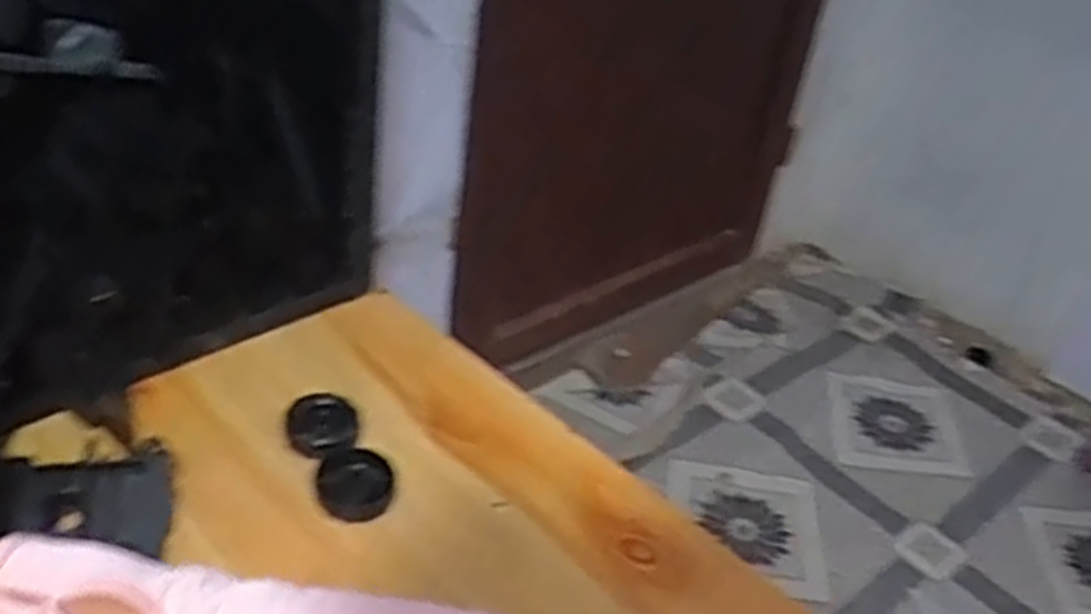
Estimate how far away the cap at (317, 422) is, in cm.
58.3
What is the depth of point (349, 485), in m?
0.555
